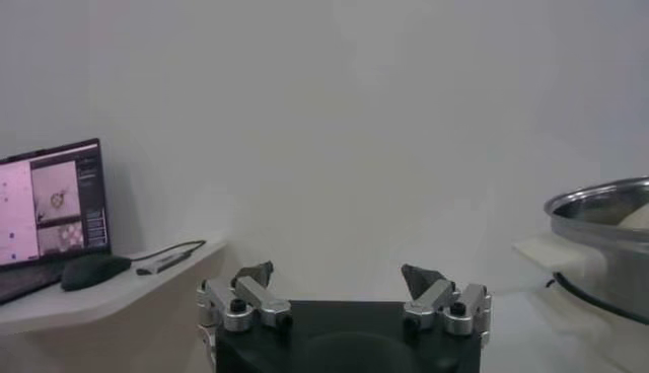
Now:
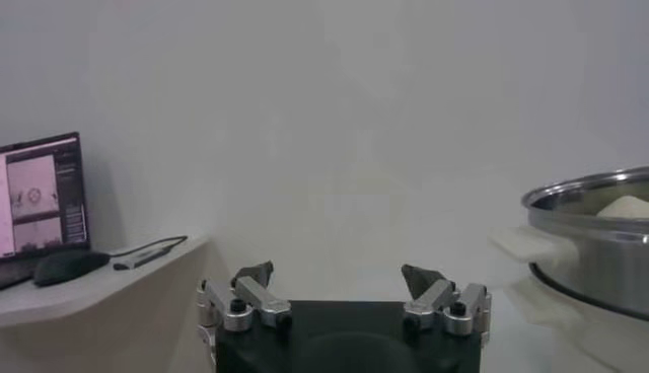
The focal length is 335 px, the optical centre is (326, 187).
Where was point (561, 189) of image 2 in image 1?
[584, 194]
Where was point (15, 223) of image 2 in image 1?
[39, 227]
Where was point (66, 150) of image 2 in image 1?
[87, 156]
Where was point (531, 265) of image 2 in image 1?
[556, 274]
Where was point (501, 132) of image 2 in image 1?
[518, 135]
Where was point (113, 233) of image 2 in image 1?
[132, 236]
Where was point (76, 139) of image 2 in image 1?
[97, 145]
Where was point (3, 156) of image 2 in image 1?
[27, 162]
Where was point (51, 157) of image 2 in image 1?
[73, 163]
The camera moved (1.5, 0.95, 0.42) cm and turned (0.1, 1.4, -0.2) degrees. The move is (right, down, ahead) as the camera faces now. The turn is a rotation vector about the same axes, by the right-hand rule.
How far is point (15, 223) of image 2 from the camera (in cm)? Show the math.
In image 1: (39, 227)
Lens distortion: small
Corrected for the turn = (39, 227) rotated by (-0.1, -1.4, 0.2) degrees = (24, 227)
Shift in x = 24 - 15 = 9 px, too small to triangulate
Depth by eye ≈ 67.1 cm
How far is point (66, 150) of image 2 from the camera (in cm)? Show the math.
In image 1: (87, 156)
Lens distortion: small
Corrected for the turn = (87, 156) rotated by (-0.1, -1.4, 0.2) degrees = (75, 155)
Shift in x = 75 - 66 = 9 px, too small to triangulate
Depth by eye ≈ 66.0 cm
